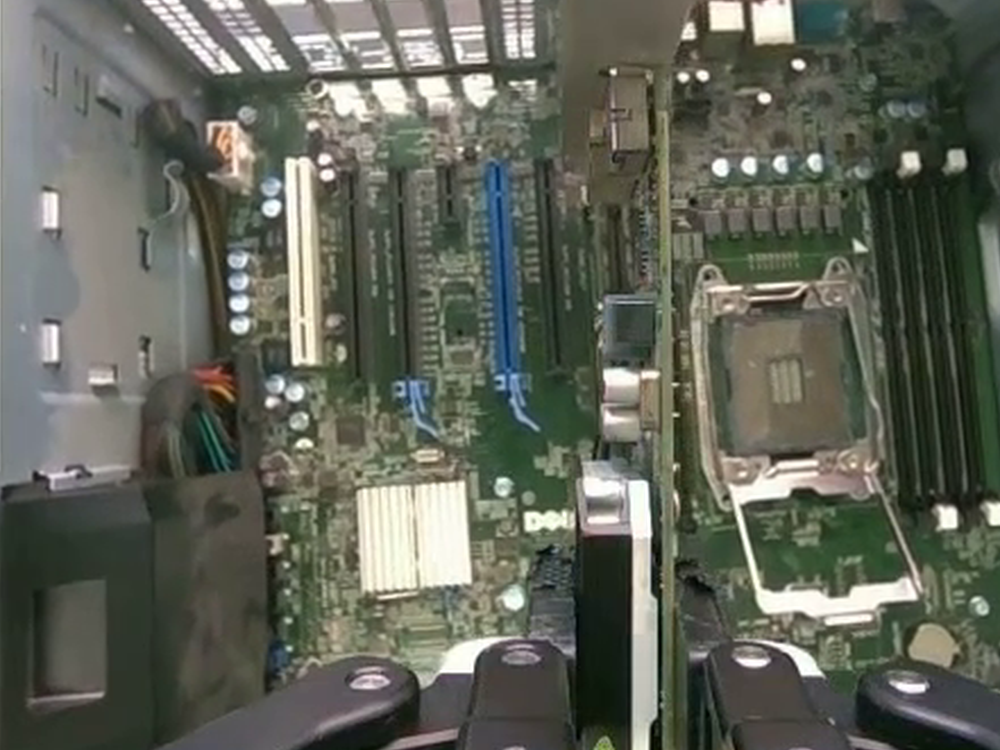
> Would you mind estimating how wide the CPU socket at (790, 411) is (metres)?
0.078 metres
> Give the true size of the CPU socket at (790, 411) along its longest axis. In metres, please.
0.137 metres
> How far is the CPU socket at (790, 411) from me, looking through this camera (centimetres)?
37.5 centimetres
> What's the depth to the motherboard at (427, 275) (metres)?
0.377 metres
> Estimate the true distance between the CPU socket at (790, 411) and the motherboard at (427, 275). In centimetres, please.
16.3 centimetres
